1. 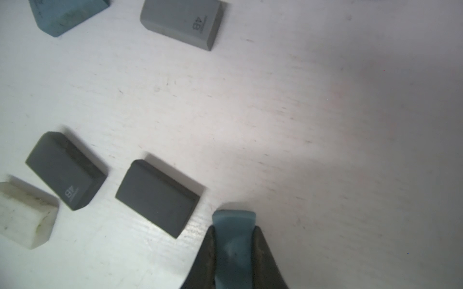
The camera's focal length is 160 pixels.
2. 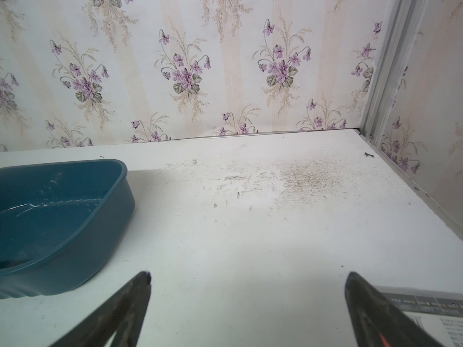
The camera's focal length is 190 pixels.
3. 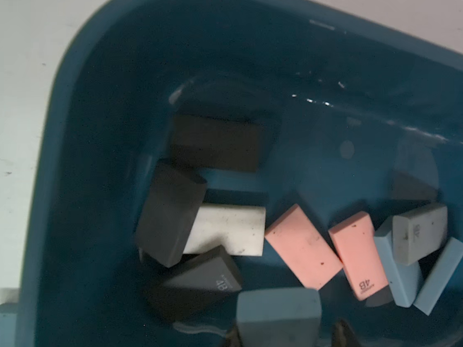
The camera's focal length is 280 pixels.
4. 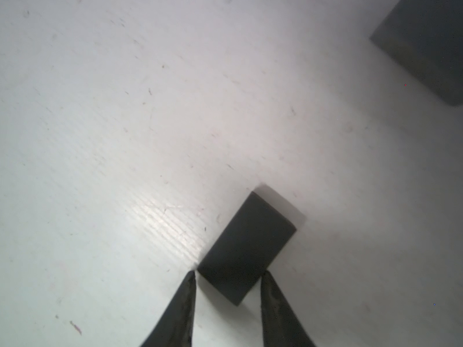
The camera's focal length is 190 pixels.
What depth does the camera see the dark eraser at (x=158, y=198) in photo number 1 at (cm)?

About 9.1 centimeters.

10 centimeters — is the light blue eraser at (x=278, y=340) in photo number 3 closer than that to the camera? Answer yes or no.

yes

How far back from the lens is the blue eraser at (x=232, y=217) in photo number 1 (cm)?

Roughly 8.7 centimeters.

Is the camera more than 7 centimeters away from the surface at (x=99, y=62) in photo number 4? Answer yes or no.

yes

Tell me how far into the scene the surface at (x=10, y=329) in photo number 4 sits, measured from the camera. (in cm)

The camera is 10.8 centimeters from the surface at (x=10, y=329) in photo number 4.

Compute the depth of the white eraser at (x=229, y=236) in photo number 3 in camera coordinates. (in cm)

Roughly 15.1 centimeters from the viewpoint.

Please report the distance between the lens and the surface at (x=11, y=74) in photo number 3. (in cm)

Roughly 16.2 centimeters.

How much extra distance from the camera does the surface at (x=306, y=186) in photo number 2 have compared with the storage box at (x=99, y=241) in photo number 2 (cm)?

by 8.4 centimeters

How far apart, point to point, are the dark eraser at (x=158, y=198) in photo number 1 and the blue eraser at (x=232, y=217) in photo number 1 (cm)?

About 4.3 centimeters, straight-line.

